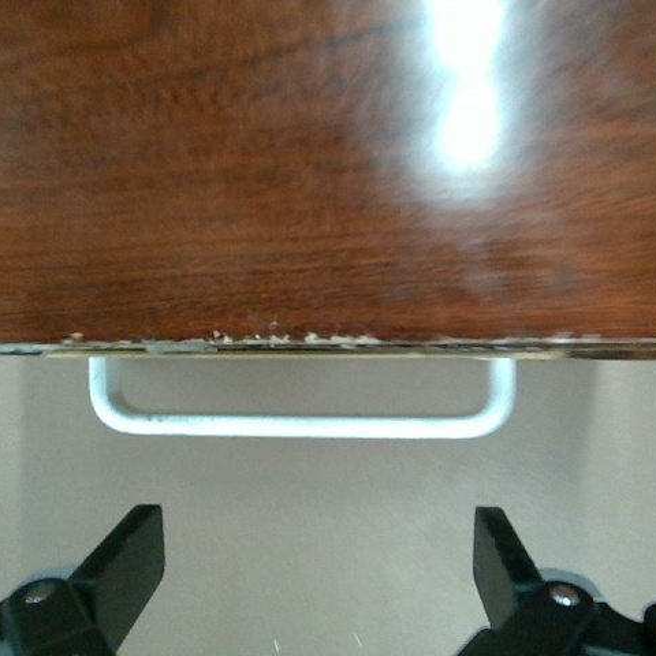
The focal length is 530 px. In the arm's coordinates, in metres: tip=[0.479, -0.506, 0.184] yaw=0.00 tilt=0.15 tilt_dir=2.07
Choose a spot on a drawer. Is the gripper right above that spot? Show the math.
Drawer: at (320, 345)
Spot straight below the gripper: (357, 438)
Error right in the image ≈ 0.003 m
Error up in the image ≈ 0.058 m
Image right, in the arm's axes = (cos(yaw), sin(yaw)) = (cos(0.00), sin(0.00)) = (1.000, 0.000)
Image up, in the arm's axes = (-sin(yaw), cos(yaw)) = (0.000, 1.000)
Move = error right × image right + error up × image up = 0.003 × (1.000, 0.000) + 0.058 × (0.000, 1.000) = (0.003, 0.058) m
New position = tip + move = (0.479, -0.506) + (0.003, 0.058) = (0.482, -0.448) m
Length of the move = √(0.003² + 0.058²) = 0.058 m
Lined up (within 0.02 m)? 0.058 ≥ 0.02, so no
